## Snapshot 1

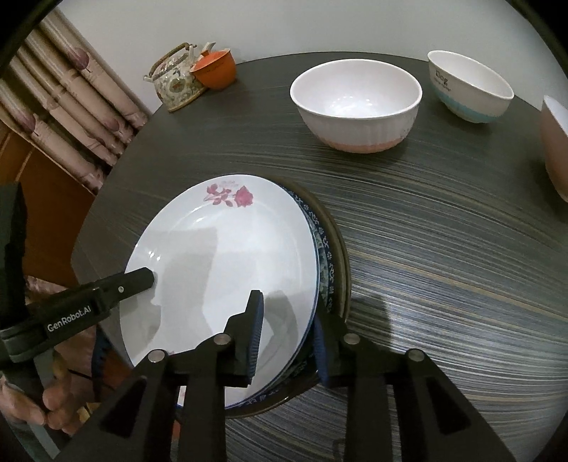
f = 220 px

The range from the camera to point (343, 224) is 158 millimeters.
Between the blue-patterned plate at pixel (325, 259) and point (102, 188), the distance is 518 millimeters.
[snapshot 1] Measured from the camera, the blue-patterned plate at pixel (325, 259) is 120 millimeters away.
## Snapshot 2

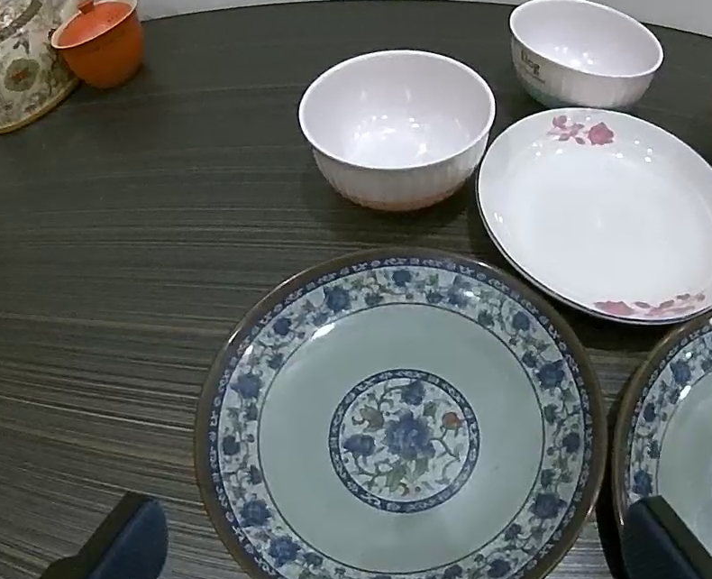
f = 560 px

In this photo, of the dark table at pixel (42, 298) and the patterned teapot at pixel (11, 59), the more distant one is the patterned teapot.
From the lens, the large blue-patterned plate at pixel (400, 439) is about 252 millimeters away.
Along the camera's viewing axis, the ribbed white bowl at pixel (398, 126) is 349 millimeters out.
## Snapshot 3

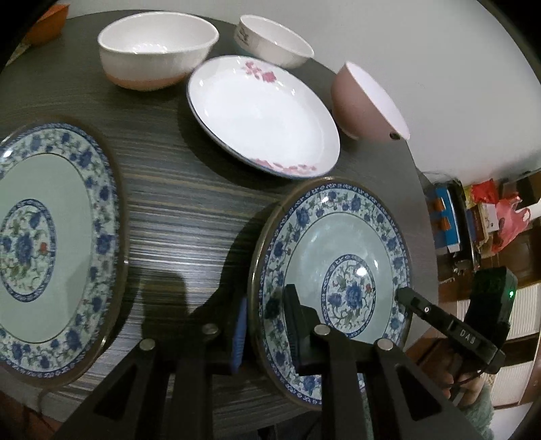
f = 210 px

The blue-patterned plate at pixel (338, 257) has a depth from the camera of 162 millimeters.
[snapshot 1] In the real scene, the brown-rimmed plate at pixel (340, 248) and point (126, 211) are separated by 314 millimeters, point to point.
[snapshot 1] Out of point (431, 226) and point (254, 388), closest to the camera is point (254, 388).
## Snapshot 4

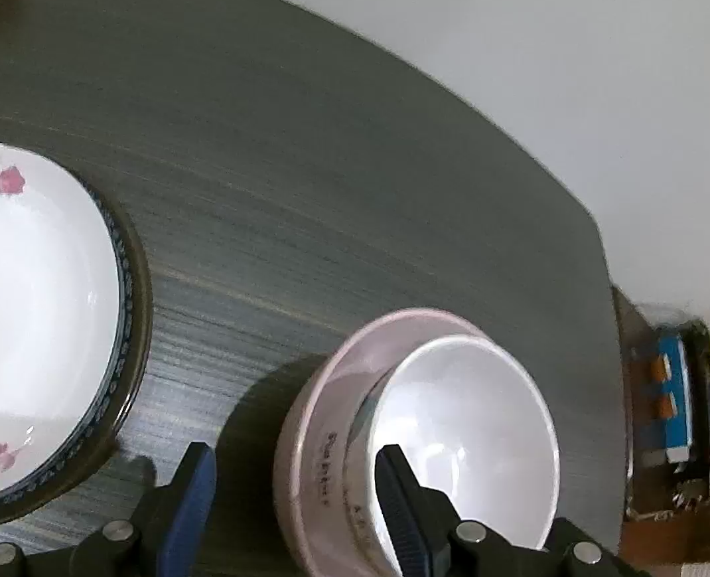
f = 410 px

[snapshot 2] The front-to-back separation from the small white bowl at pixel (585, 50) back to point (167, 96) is 59 millimeters.
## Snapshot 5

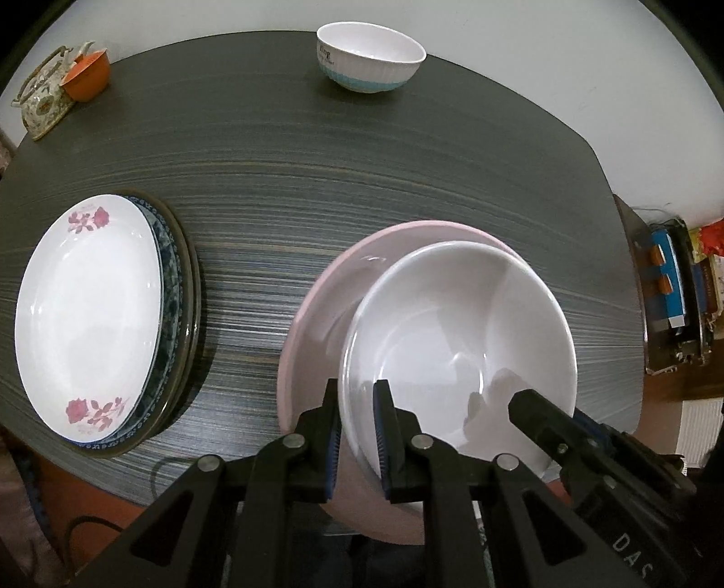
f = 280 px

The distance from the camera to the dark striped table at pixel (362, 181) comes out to 202 millimeters.
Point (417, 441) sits 69 millimeters from the camera.
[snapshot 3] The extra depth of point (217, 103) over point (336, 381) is 114 millimeters.
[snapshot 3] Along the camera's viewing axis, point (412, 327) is 264 millimeters out.
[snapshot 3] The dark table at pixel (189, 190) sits 141 millimeters from the camera.
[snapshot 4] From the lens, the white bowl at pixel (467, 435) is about 185 millimeters away.
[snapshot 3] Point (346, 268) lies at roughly 164 millimeters from the camera.
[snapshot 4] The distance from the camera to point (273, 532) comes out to 180 millimeters.
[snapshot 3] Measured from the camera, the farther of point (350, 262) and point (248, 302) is point (350, 262).
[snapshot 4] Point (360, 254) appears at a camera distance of 274 millimeters.
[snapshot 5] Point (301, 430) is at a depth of 75 millimeters.
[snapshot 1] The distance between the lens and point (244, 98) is 279 millimeters.
